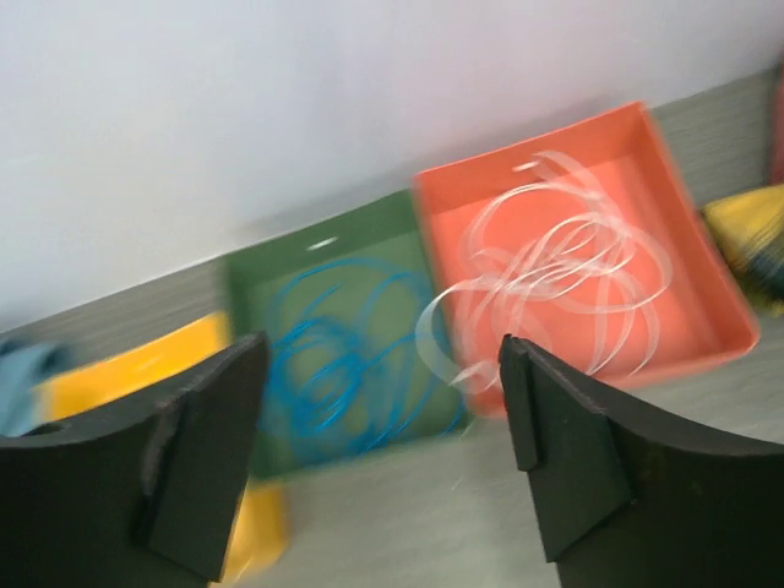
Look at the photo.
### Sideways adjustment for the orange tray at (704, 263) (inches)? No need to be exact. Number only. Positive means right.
8

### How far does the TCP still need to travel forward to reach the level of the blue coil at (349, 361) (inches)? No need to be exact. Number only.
5

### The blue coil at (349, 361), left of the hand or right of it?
left

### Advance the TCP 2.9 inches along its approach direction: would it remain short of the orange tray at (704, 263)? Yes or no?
yes

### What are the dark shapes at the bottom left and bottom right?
They are the two dark fingers of the gripper.

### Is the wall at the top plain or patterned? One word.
Plain

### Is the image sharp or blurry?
Quite blurry

